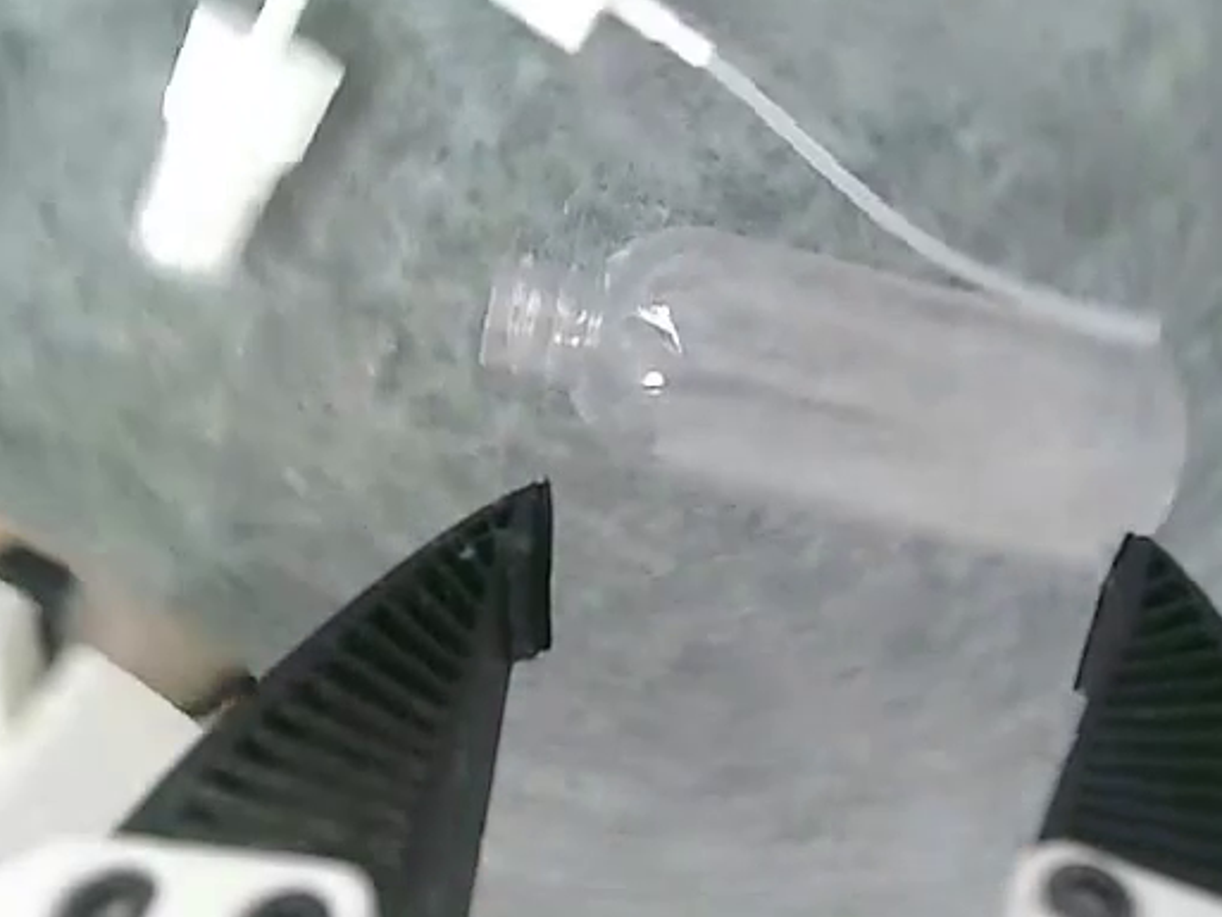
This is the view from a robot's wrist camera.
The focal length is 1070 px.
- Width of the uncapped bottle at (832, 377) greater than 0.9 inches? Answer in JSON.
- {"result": true}
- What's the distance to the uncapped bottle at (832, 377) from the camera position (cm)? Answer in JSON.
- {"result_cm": 20.5}
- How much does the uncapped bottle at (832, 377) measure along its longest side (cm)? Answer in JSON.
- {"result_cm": 14.1}
